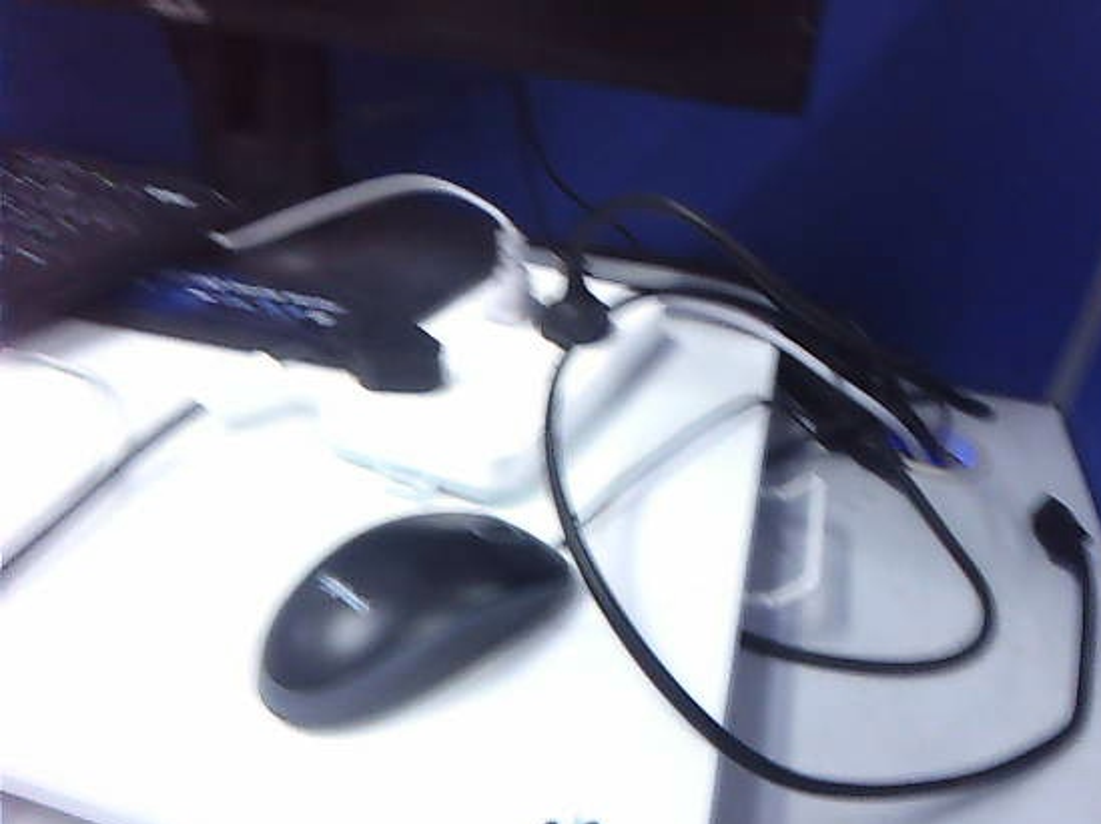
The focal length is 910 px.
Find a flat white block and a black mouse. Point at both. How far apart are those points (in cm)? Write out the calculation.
Flat white block: pixel (512, 412), depth ≈ 39.1 cm
Black mouse: pixel (402, 612), depth ≈ 28.3 cm
Difference in the image plane ≈ 7.2 cm
Depth difference = 39.1 − 28.3 = 10.8 cm
Straight-line distance = √(difference in the image plane² + depth difference²) = √(7.2² + 10.8²) = 13.0 cm
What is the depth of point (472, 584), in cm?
29.6
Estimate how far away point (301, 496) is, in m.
0.37
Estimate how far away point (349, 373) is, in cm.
40.3
